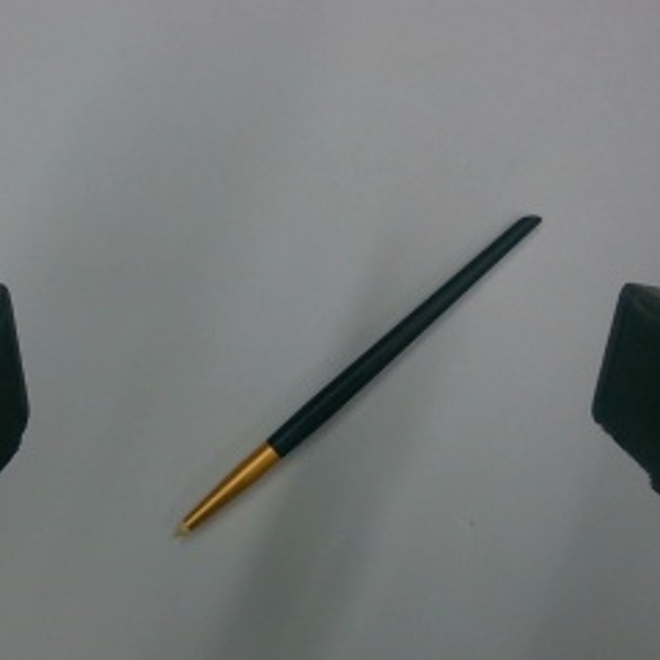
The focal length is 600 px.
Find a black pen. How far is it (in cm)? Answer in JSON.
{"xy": [372, 364], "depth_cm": 18.2}
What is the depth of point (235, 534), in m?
0.183
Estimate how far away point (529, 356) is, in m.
0.182
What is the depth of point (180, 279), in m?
0.195
